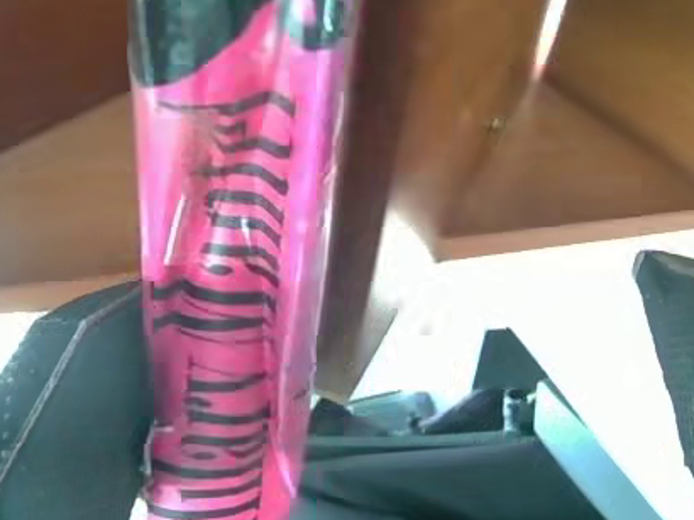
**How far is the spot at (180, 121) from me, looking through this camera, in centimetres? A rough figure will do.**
7 cm

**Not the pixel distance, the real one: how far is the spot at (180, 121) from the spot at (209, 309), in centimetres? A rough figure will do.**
2 cm

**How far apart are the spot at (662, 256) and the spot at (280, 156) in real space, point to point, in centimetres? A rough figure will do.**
6 cm

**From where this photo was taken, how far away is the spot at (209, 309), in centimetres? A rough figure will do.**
8 cm

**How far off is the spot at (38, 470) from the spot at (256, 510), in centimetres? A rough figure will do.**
4 cm

